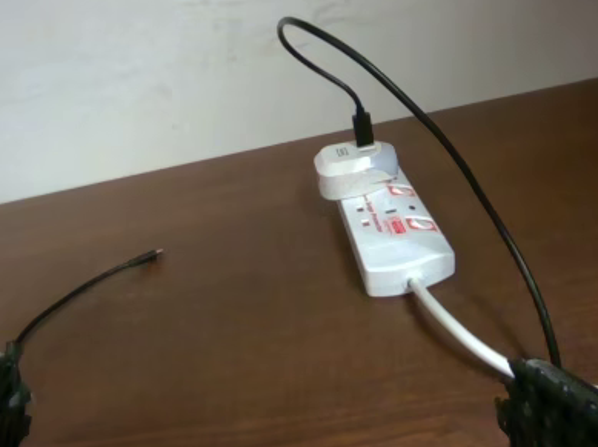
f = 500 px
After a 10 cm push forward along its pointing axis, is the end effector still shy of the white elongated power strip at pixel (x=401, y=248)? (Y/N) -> Y
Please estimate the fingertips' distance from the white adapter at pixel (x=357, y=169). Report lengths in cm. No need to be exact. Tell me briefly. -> I estimate 34 cm.
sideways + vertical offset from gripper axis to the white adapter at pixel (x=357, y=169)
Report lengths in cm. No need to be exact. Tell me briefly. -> You'd move 7 cm right and 8 cm down.
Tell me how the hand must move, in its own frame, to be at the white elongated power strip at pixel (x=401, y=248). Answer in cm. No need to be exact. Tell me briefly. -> Shift 9 cm right, 11 cm down and 24 cm forward.
